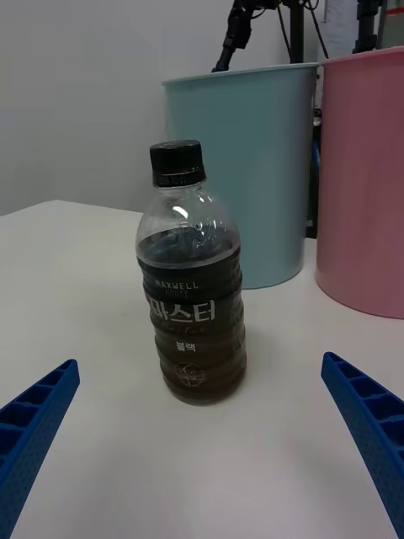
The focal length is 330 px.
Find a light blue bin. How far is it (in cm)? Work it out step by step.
Location: (244, 169)
Endpoints: (240, 71), (253, 288)
Span in pixels = √((253 − 240)² + (288 − 71)²) = 217 px
Real span ≈ 21.8 cm
Depth = focal length × real span / span in pixels = 330 × 21.8 / 217 = 33.2 cm
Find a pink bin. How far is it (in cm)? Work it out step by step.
Location: (364, 181)
Endpoints: (359, 53), (359, 311)
Span in pixels = 311 − 53 = 258 px
Real span ≈ 22.2 cm
Depth = focal length × real span / span in pixels = 330 × 22.2 / 258 = 28.4 cm
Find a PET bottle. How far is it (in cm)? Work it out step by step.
Location: (192, 282)
Endpoints: (142, 274), (241, 269)
Span in pixels = √((241 − 142)² + (274 − 269)²) = 99 px
Real span ≈ 6.3 cm
Depth = focal length × real span / span in pixels = 330 × 6.3 / 99 = 21.0 cm
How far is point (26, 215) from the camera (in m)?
0.755
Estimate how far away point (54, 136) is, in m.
1.336
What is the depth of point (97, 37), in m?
1.388
